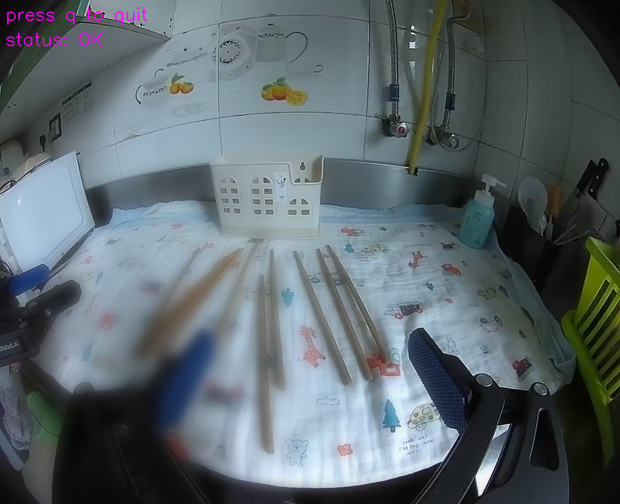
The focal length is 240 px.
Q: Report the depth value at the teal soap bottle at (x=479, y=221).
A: Approx. 397 millimetres.
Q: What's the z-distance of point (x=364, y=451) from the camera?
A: Approx. 155 millimetres.
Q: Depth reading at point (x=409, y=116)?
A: Approx. 440 millimetres.
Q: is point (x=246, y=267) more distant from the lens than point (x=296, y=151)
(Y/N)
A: N.
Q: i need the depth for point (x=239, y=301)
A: Approx. 301 millimetres.
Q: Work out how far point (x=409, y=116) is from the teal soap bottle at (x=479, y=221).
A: Approx. 283 millimetres.
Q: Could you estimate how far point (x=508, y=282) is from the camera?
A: Approx. 335 millimetres.
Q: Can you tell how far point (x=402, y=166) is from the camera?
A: Approx. 492 millimetres.
